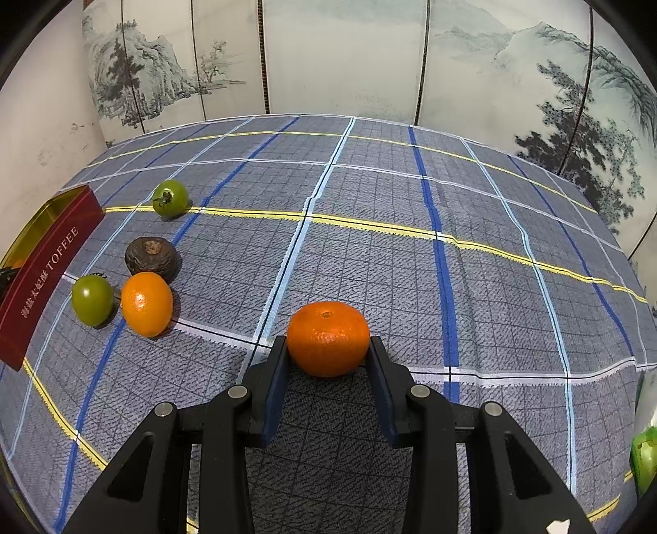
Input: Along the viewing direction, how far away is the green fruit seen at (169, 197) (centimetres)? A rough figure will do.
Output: about 19 centimetres
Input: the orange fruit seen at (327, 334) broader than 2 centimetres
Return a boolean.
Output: true
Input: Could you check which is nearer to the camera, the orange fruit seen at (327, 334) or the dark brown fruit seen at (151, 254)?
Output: the orange fruit
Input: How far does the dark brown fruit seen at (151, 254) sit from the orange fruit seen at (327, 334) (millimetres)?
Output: about 132 millimetres
